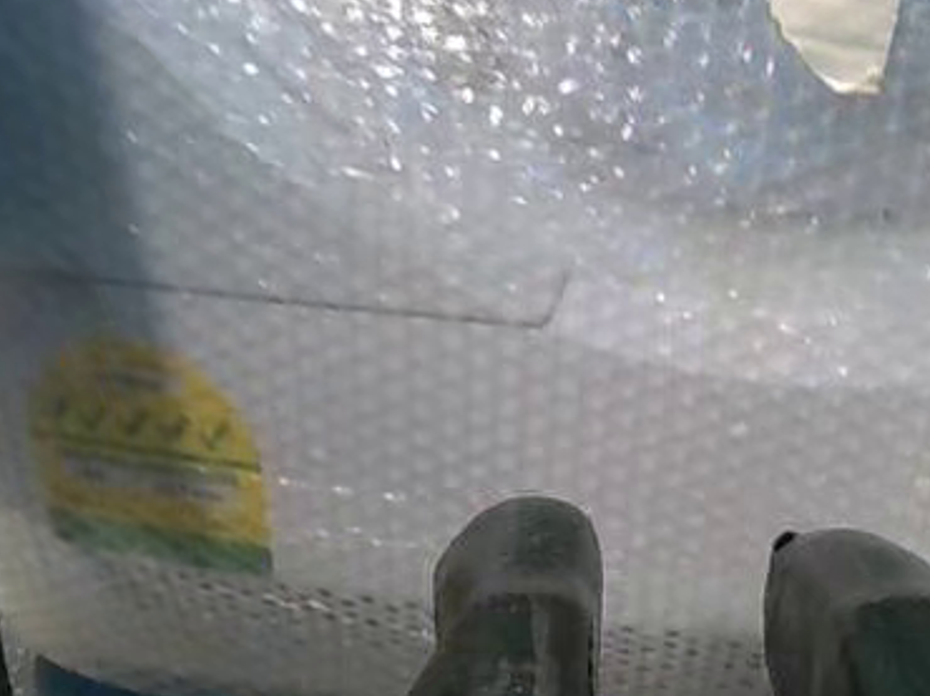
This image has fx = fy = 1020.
Edge to edge, the yellow sticker at (144, 451) spans 7.7 centimetres.
